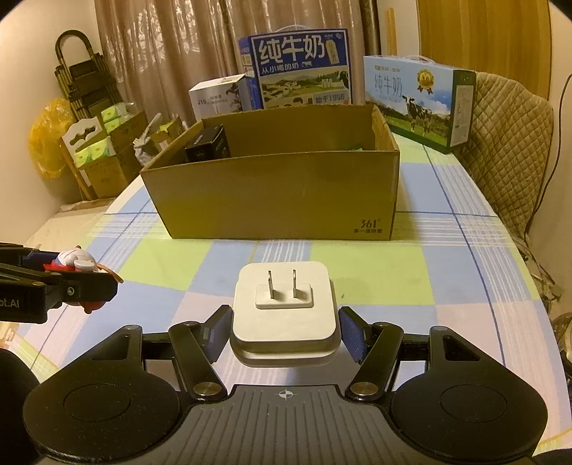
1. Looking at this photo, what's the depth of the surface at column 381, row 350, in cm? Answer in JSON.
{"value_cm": 7.6}
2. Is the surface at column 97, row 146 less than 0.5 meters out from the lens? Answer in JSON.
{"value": false}
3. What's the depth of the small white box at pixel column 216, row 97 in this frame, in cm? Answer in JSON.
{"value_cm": 53.5}
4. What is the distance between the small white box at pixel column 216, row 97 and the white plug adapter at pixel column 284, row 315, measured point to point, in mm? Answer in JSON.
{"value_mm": 580}
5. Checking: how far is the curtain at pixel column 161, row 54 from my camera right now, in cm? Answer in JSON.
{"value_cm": 128.6}
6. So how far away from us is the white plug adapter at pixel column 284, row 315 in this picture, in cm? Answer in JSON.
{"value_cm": 12.5}
